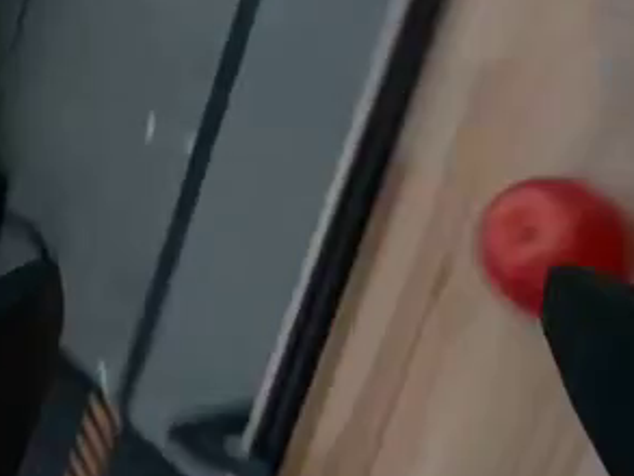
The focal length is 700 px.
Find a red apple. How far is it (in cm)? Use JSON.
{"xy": [548, 236], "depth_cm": 35.8}
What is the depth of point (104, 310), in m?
2.123
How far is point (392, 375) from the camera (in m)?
0.475
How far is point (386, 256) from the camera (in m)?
0.492
